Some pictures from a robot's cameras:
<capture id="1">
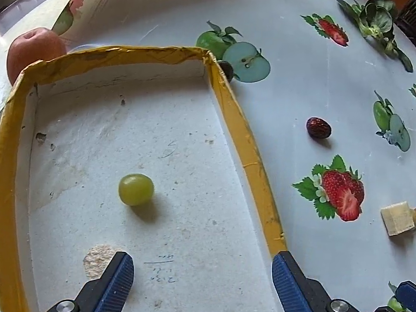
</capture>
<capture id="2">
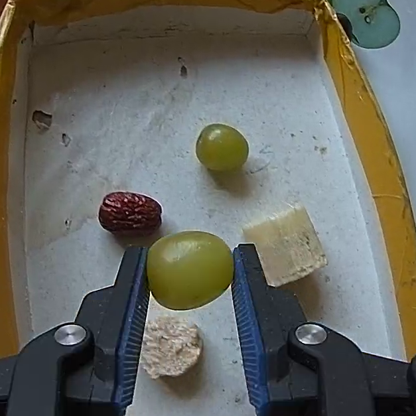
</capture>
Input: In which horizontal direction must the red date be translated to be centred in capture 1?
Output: left
